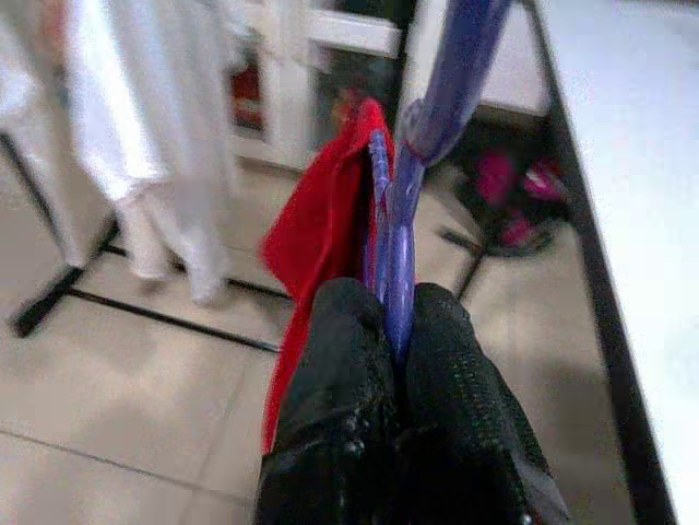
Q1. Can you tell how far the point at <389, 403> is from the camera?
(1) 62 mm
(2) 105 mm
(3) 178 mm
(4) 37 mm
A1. 1

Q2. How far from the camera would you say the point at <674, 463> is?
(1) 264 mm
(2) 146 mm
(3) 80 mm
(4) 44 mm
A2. 2

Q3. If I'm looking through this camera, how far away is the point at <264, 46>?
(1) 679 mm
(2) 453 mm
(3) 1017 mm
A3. 3

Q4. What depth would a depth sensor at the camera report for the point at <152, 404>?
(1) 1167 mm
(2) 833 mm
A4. 2

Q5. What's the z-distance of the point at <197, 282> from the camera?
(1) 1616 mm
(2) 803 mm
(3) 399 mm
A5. 2

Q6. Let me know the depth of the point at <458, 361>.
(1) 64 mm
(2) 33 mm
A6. 1

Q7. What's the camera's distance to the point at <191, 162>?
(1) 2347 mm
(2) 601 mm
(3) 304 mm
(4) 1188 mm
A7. 2

